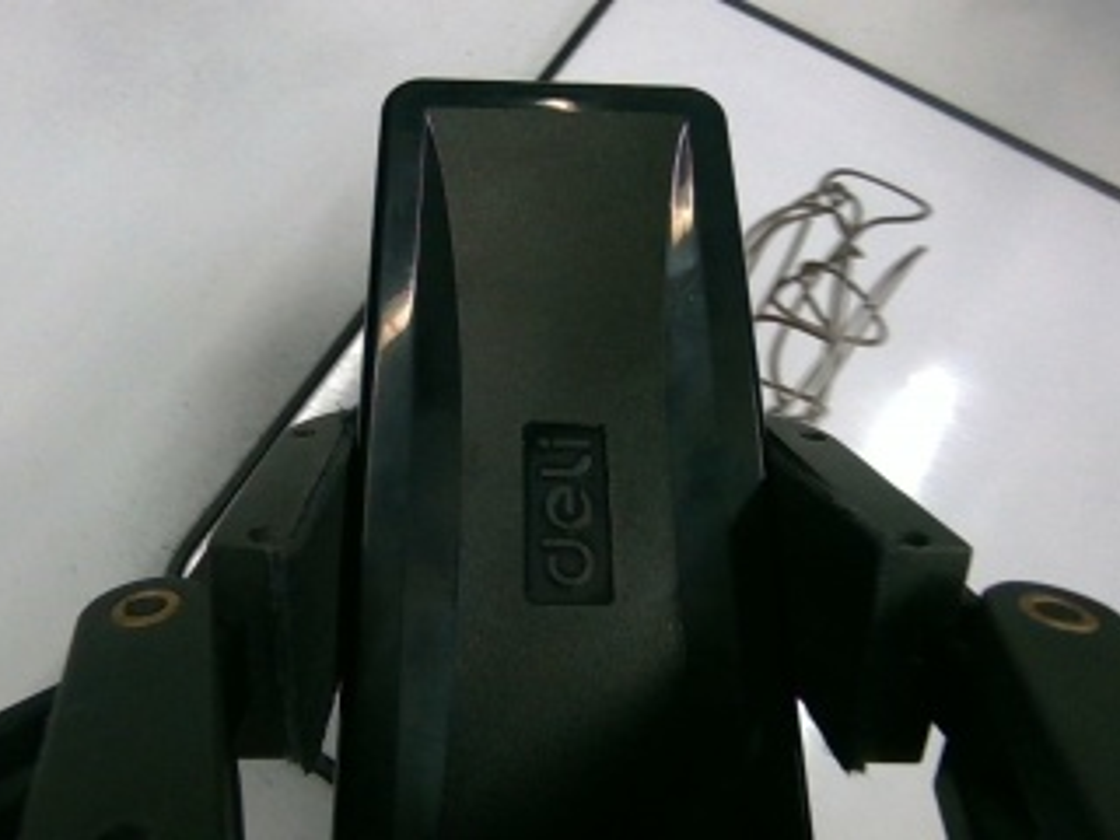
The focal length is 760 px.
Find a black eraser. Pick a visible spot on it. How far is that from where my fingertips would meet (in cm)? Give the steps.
Where the fingertips would meet: at (548, 470), depth ≈ 11.4 cm
Black eraser: at (554, 439), depth ≈ 8.1 cm
Forward = object depth − fingertip depth = 8.1 − 11.4 = -3.3 cm
Right of the fingertips ≈ -0.2 cm
Down from the fingertips ≈ -0.5 cm
Distance = √(forward² + right² + down²) = √((-3.3)² + (-0.2)² + (-0.5)²) = 3.3 cm
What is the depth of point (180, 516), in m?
0.148
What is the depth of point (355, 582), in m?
0.077
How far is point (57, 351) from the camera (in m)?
0.158
